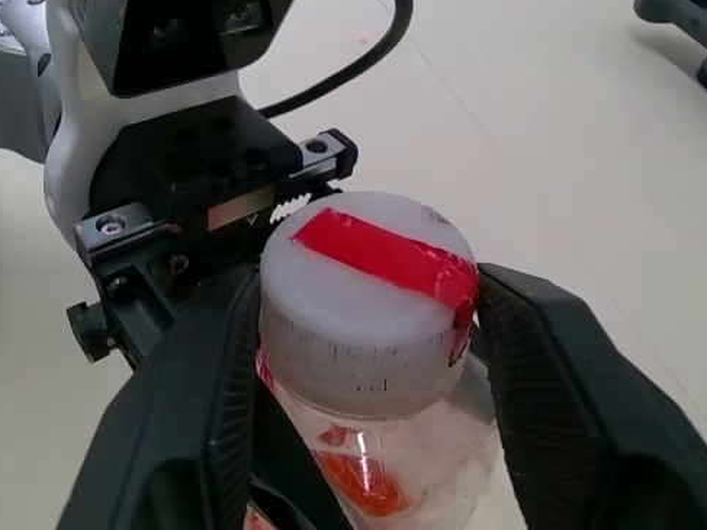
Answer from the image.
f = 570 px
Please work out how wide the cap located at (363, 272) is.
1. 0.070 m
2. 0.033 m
2
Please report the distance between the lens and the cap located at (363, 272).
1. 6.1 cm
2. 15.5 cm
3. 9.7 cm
3
